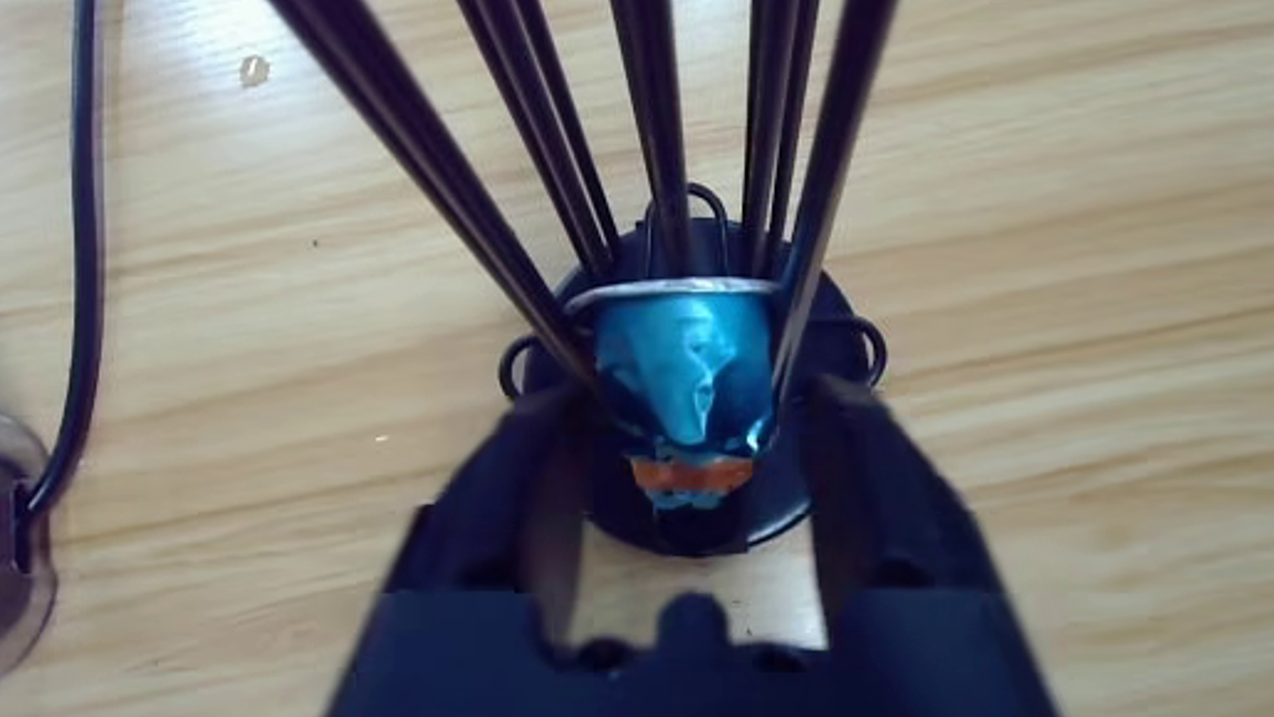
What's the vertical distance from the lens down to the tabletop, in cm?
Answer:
It's 23.3 centimeters up.
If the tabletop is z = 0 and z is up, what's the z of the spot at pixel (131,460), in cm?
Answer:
Its height is 0.0 centimeters.
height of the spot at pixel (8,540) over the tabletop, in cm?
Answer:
Its height is 1.7 centimeters.
